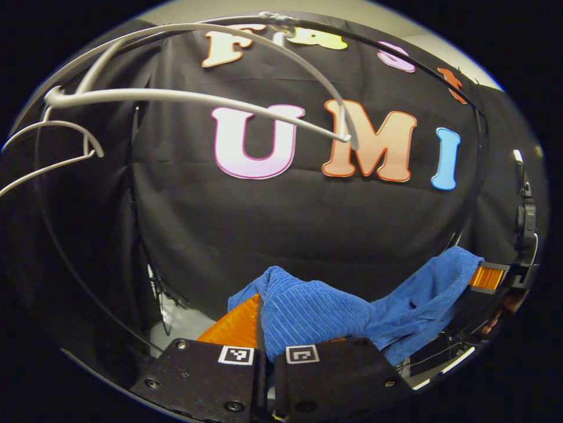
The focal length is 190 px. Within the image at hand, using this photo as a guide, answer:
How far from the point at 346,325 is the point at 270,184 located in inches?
21.89

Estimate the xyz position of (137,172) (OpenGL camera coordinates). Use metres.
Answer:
(-0.562, 0.180, -0.562)

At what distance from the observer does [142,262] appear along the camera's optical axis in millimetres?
679

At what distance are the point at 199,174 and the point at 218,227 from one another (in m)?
0.232

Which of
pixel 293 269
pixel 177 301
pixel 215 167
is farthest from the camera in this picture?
pixel 177 301

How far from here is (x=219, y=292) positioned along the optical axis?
797 mm

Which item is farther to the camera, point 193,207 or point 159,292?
point 159,292

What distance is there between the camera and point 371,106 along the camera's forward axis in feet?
1.560

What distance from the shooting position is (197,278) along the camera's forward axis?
769 mm

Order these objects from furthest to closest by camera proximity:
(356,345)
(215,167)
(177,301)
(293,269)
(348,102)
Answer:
(177,301) > (293,269) > (215,167) > (348,102) > (356,345)

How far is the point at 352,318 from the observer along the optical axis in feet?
0.300

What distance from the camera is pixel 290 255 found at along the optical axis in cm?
69.4

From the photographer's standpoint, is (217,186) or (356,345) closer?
(356,345)

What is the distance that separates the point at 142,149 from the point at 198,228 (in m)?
0.434

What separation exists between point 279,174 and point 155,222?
55.2cm

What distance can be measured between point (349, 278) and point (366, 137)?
60.3 cm

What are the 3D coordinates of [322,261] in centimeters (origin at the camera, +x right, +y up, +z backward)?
(16.1, -22.0, -69.4)

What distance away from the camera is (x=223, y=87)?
0.525m

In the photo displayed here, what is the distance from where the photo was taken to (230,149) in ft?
1.933

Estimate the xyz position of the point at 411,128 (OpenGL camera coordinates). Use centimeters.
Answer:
(46.9, 33.4, -48.1)

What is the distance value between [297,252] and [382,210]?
36.3 centimetres

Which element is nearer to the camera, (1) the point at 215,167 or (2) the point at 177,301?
(1) the point at 215,167

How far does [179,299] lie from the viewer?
97.9cm
